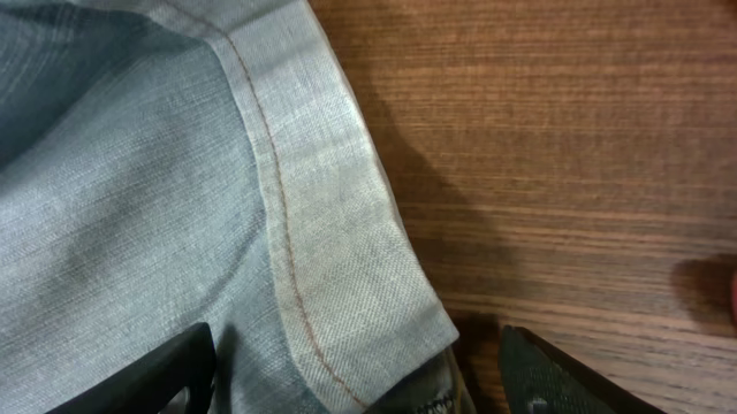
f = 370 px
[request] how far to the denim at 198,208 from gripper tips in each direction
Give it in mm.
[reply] Left: 52 millimetres / up: 22 millimetres / forward: 33 millimetres.
